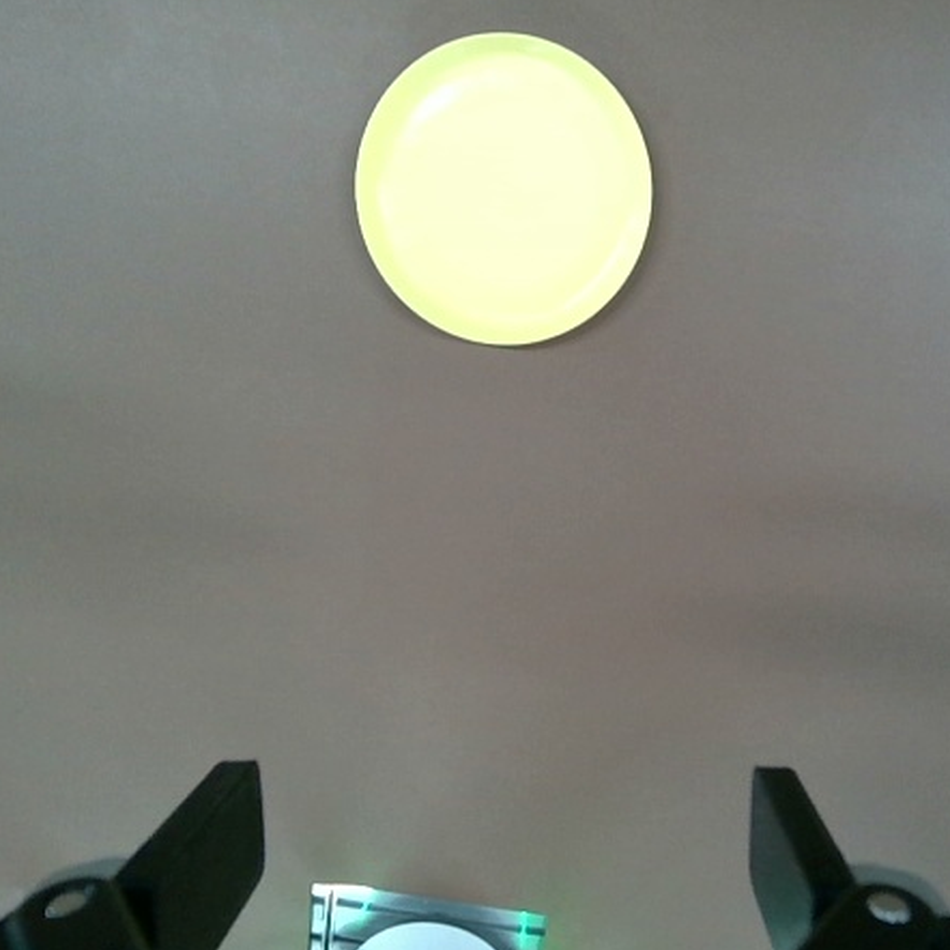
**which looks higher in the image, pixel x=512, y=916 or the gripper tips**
The gripper tips

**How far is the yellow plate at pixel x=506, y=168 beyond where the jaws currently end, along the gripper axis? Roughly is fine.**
Approximately 39 cm

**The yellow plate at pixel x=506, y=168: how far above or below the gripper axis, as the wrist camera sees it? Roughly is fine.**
22 cm up

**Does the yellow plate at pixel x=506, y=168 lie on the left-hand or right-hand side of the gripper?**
Left

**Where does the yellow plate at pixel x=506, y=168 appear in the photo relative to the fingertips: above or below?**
Above

